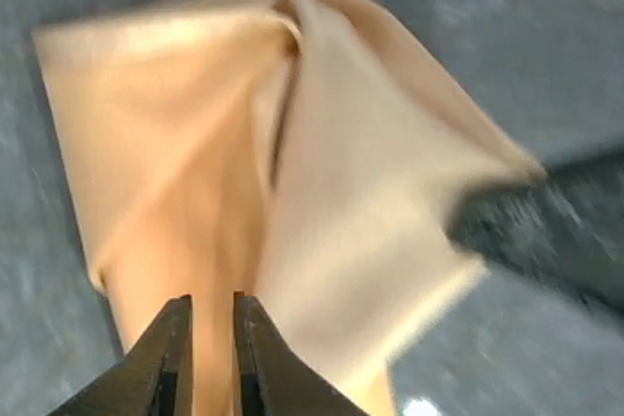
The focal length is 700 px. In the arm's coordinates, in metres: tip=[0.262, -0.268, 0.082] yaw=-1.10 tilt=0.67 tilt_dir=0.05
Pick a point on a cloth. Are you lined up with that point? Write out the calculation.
Cloth: pixel (266, 140)
Spot straight below the gripper: (154, 243)
Gap right in the picture ≈ 0.029 m
Gap up in the picture ≈ 0.029 m
Picture right, in the arm's axes = (cos(yaw), sin(yaw)) = (cos(-1.10), sin(-1.10)) = (0.454, -0.891)
Picture up, in the arm's axes = (-sin(yaw), cos(yaw)) = (0.891, 0.454)
Move = gap right × picture right + gap up × picture up = 0.029 × (0.454, -0.891) + 0.029 × (0.891, 0.454) = (0.039, -0.013) m
New position = tip + move = (0.262, -0.268) + (0.039, -0.013) = (0.301, -0.281) m
Distance to move = √(0.039² + (-0.013)²) = 0.041 m
Lined up (within 0.02 m)? 0.041 ≥ 0.02, so no
